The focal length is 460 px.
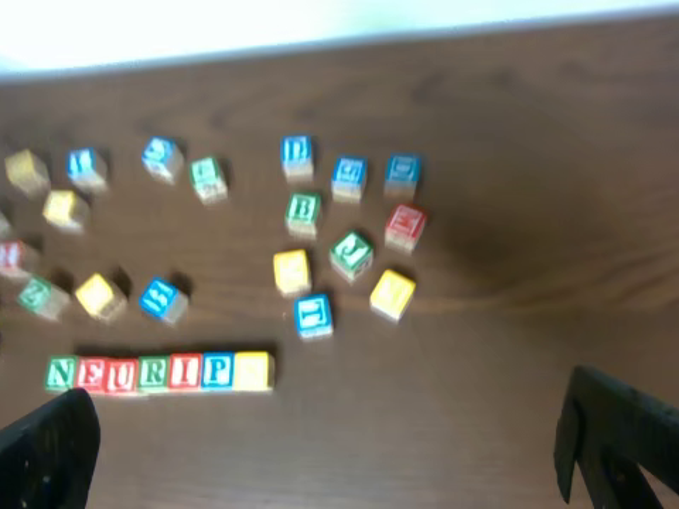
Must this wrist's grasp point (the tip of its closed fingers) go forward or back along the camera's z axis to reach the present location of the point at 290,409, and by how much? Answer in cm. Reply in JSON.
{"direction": "forward", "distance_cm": 31.6}

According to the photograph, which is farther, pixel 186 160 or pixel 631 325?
pixel 186 160

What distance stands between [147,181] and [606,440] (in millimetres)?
526

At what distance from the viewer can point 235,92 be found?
55.4 cm

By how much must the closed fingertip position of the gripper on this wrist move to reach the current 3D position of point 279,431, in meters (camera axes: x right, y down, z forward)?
(-0.049, 0.123, 0.310)

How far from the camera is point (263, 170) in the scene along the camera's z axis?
508mm

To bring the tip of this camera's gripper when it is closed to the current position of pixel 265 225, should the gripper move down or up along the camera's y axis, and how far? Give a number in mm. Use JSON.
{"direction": "up", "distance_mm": 65}

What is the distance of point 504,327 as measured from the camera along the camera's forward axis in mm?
422

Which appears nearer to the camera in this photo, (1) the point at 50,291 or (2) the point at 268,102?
(1) the point at 50,291

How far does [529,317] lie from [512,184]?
0.138 m

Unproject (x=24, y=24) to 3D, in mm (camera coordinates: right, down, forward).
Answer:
(-384, -280, 535)

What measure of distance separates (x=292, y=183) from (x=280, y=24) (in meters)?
0.208

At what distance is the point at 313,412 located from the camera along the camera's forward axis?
40.8cm

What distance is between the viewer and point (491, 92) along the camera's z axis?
0.519 meters

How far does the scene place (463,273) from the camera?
1.456ft

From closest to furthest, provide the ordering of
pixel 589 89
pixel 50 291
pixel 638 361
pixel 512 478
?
pixel 512 478, pixel 638 361, pixel 50 291, pixel 589 89

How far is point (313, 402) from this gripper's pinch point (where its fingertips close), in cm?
33.2

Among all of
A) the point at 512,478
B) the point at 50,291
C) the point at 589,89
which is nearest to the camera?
the point at 512,478

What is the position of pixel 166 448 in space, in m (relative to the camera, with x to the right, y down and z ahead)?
(-0.157, 0.176, 0.407)

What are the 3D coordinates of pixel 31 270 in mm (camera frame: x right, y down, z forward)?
(-335, 18, 481)

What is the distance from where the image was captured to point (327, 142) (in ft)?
1.688

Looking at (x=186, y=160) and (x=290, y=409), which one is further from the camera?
(x=186, y=160)

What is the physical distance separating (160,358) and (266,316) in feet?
0.342

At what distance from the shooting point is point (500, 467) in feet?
1.246

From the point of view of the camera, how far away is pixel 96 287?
44.0cm

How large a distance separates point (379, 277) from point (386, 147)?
150 millimetres

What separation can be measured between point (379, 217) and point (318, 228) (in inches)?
2.50
